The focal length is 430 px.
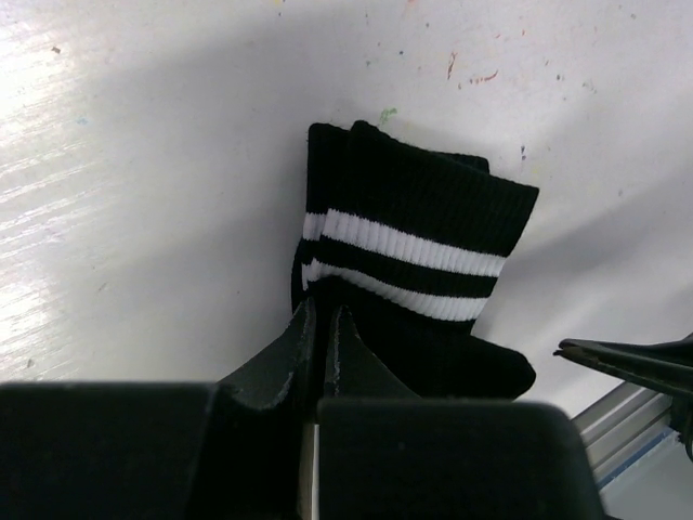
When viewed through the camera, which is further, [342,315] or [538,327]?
[538,327]

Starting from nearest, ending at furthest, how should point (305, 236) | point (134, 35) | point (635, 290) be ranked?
point (134, 35), point (305, 236), point (635, 290)

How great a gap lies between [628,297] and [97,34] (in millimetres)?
283

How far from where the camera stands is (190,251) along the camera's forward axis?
0.444ft

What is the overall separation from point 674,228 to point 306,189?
0.230 m

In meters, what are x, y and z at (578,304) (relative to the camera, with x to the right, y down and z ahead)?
(0.128, 0.023, 0.230)

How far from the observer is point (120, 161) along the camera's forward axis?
0.120 m

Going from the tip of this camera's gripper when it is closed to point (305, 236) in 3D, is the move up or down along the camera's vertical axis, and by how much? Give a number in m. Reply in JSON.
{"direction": "up", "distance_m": 0.027}

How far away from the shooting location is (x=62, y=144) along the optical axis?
0.113m

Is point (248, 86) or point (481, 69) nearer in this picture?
point (248, 86)

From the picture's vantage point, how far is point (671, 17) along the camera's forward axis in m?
0.191

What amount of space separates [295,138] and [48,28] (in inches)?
2.71

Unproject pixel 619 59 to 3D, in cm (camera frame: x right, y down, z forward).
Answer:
(12.2, -9.0, 18.6)

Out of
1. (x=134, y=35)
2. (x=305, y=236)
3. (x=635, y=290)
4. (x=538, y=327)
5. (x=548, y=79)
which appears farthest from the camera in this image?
(x=635, y=290)

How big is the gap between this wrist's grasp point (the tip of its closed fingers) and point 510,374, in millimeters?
81

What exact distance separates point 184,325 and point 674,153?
256 millimetres

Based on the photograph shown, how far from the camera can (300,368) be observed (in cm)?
8.8

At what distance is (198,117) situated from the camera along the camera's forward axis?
0.124 meters

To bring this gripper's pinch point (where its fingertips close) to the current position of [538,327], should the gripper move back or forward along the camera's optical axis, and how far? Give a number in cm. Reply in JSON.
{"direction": "forward", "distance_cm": 7.3}

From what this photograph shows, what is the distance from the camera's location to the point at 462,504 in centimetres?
2.9

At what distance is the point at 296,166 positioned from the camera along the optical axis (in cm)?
14.1

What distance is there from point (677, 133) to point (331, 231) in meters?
0.203

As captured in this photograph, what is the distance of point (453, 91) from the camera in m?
0.157

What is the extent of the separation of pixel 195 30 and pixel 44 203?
2.49 inches

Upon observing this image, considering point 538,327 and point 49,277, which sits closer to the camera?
point 49,277

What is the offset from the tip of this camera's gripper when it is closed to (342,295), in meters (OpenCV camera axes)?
(0.005, -0.006, 0.003)

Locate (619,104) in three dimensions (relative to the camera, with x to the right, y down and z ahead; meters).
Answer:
(0.128, -0.074, 0.195)
